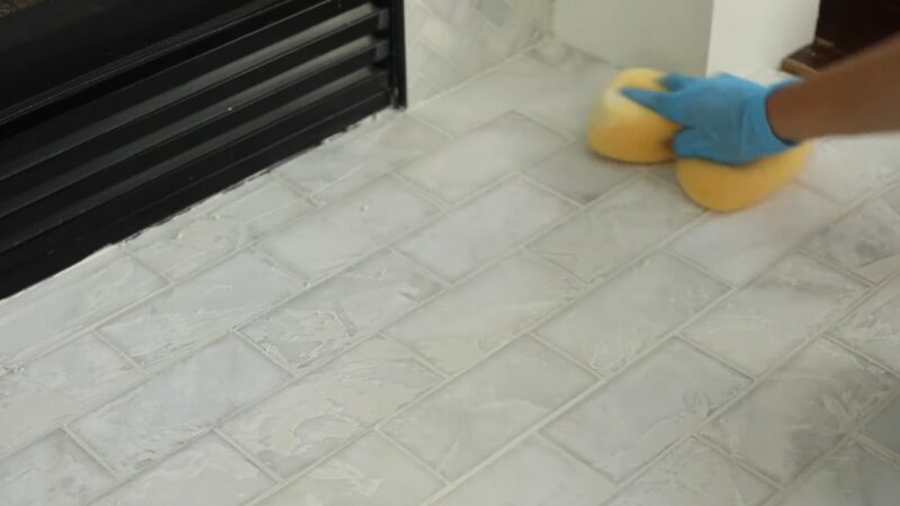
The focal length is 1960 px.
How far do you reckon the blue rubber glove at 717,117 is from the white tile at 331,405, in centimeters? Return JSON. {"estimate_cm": 41.0}
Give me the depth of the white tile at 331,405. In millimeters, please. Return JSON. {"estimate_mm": 1471}
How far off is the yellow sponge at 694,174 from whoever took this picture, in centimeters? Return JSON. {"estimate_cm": 163.9}
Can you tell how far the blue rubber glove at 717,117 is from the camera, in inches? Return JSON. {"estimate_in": 63.7}
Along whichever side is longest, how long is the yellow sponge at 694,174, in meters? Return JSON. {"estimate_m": 0.170}
